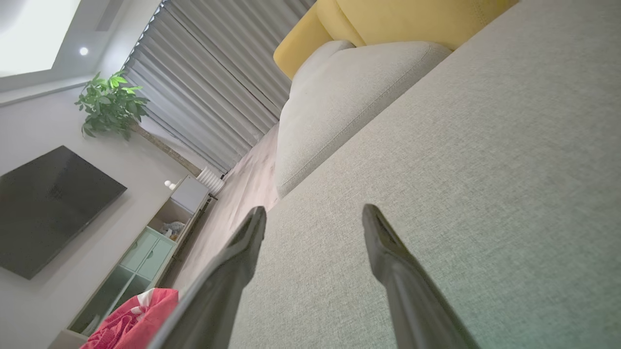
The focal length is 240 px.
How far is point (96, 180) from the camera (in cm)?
236.3
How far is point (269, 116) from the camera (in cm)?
366.2
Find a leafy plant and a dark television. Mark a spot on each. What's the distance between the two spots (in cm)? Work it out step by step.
Leafy plant: at (109, 102), depth ~ 259.7 cm
Dark television: at (49, 209), depth ~ 189.6 cm
Gap in the image plane ~ 115.4 cm
Depth gap = 259.7 - 189.6 = 70.1 cm
Straight-line distance = sqrt(gap in the image plane**2 + depth gap**2) = sqrt(115.4**2 + 70.1**2) = 135.0 cm
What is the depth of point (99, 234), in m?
2.168
